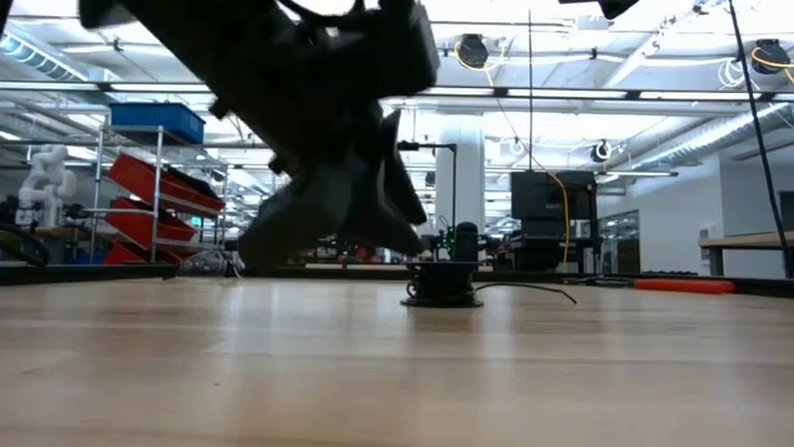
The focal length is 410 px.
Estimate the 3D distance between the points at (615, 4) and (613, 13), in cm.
1.9
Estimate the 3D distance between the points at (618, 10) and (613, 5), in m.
0.025
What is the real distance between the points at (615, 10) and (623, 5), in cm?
1.0
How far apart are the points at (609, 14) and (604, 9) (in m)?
0.009
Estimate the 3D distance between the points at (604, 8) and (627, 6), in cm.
2.9
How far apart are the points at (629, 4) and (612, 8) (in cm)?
3.2
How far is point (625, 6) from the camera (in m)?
0.396
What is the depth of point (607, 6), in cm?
42.4
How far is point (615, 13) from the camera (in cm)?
40.9
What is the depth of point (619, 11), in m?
0.405
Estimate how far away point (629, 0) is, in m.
0.393
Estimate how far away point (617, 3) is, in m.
0.423
